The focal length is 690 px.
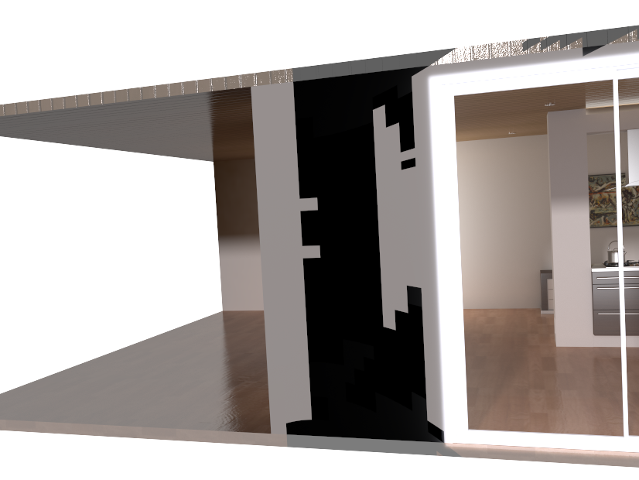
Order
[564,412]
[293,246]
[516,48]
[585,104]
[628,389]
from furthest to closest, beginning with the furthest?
[585,104] → [628,389] → [564,412] → [293,246] → [516,48]

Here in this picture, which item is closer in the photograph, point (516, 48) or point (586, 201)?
point (516, 48)

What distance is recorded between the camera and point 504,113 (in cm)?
781

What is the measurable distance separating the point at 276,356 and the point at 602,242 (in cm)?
706

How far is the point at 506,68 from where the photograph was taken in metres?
4.72

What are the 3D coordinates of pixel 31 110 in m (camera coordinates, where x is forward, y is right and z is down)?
(5.82, -2.47, -1.11)

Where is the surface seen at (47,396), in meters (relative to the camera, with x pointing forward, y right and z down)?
(6.84, -2.75, 1.58)

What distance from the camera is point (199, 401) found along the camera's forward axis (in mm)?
6402

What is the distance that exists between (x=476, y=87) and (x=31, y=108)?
3.70 m

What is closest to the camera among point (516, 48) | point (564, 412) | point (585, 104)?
point (516, 48)

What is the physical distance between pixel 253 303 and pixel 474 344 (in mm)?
4927

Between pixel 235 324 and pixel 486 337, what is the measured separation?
4.03 meters

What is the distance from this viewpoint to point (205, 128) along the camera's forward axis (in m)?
7.61

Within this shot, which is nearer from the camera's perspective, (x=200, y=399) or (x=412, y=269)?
(x=412, y=269)

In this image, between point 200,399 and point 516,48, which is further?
point 200,399

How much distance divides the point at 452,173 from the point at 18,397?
16.2ft

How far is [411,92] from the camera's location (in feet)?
16.1

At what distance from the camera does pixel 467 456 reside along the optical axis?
494cm

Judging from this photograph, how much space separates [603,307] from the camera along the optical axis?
779 centimetres

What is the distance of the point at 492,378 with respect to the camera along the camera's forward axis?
22.0ft

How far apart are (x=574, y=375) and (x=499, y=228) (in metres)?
4.57

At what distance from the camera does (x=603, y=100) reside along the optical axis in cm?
721

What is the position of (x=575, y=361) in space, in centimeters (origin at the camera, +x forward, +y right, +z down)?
(728, 268, 127)
